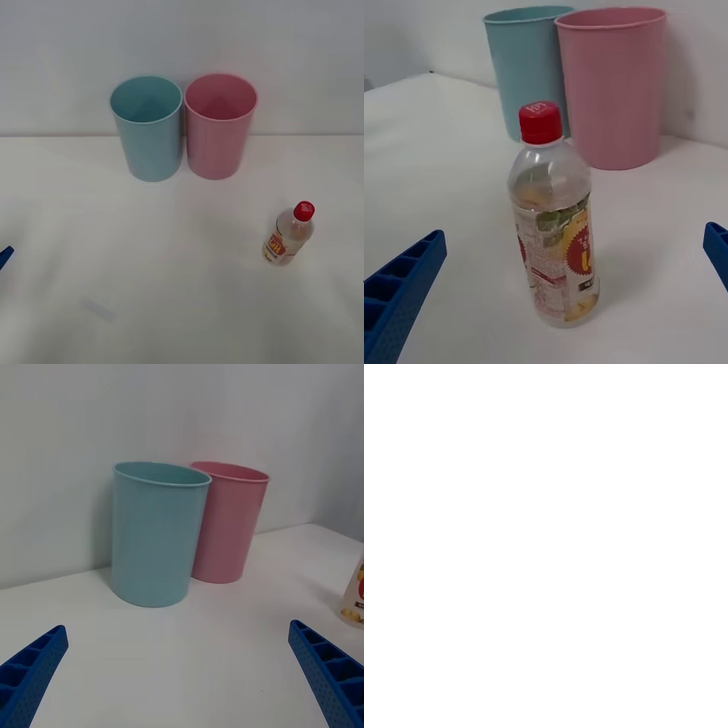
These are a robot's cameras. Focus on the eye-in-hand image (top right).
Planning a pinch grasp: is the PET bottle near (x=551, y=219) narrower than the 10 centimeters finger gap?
yes
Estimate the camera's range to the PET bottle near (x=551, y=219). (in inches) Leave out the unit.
10.4
